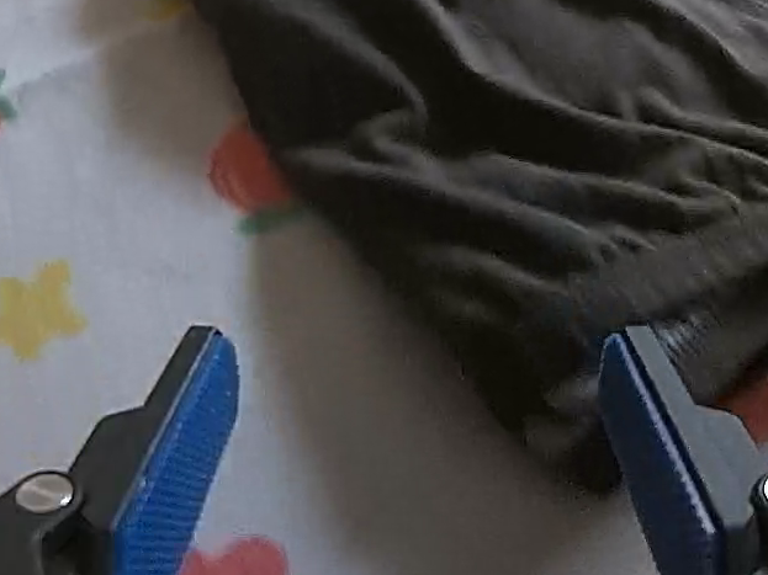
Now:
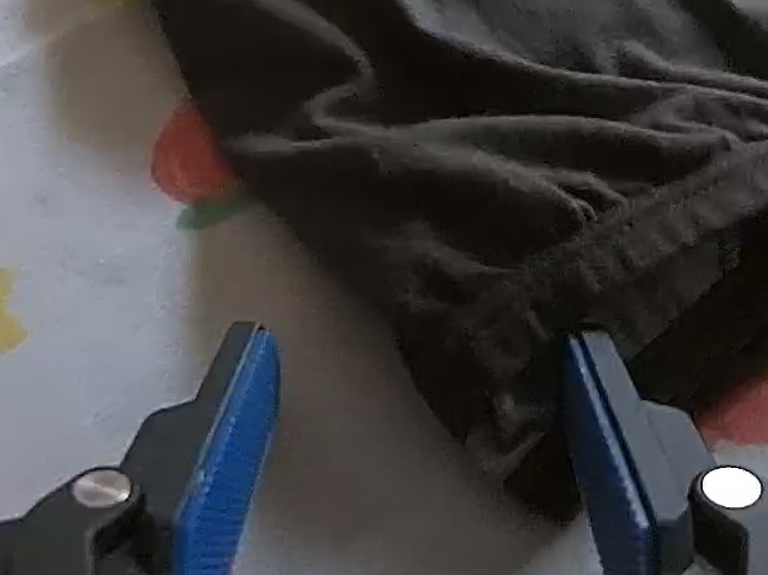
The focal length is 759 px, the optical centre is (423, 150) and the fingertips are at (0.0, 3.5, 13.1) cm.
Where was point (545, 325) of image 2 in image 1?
[592, 342]
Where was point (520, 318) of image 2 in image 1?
[570, 334]
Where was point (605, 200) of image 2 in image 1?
[637, 234]
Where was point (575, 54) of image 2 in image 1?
[603, 100]
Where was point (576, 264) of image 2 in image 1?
[618, 289]
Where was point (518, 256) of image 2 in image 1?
[566, 279]
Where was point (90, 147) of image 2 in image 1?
[147, 152]
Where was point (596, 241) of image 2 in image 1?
[633, 273]
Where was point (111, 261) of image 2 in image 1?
[174, 260]
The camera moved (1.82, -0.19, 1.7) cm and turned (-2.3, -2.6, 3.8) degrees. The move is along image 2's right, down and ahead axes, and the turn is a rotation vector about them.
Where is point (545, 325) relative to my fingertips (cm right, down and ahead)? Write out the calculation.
Same point in image 1: (592, 342)
Lens distortion: small
Without the rotation = (592, 342) rotated by (2.3, 2.6, -3.8) degrees = (638, 299)
Shift in x = 638 - 545 = 93 px
Pixels from centre = 638 - 423 = 215 px
Depth = (focal length × move right - pixels from centre × move ahead) / shift = (759 × 1.82 - 215 × 1.7) / 93 = (1381.38 - 365.5) / 93 = 1015.88 / 93 = 10.9 cm
Right of the camera = (x - centre x) × depth / focal length = (545 - 423) × 10.9 / 759 = 1.8 cm
Down from the camera = (y - centre y) × depth / focal length = (325 - 150) × 10.9 / 759 = 2.5 cm
Offset = (right, down, depth) - fingertips = (1.8, 2.5, 10.9) - (0.0, 3.5, 13.1) = (1.8, -1.0, -2.2) cm
If I closed now, would that point be between the fingertips? maybe
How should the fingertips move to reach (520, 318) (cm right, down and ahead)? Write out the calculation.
Same point in image 1: (570, 334)
Lens distortion: small
Without the rotation = (570, 334) rotated by (2.3, 2.6, -3.8) degrees = (616, 292)
Shift in x = 616 - 520 = 96 px
Pixels from centre = 616 - 423 = 193 px
Depth = (focal length × move right - pixels from centre × move ahead) / shift = (759 × 1.82 - 193 × 1.7) / 96 = (1381.38 - 328.1) / 96 = 1053.28 / 96 = 11.0 cm
Right of the camera = (x - centre x) × depth / focal length = (520 - 423) × 11.0 / 759 = 1.4 cm
Down from the camera = (y - centre y) × depth / focal length = (318 - 150) × 11.0 / 759 = 2.4 cm
Offset = (right, down, depth) - fingertips = (1.4, 2.4, 11.0) - (0.0, 3.5, 13.1) = (1.4, -1.1, -2.1) cm
If I closed now, would that point be between the fingertips? maybe
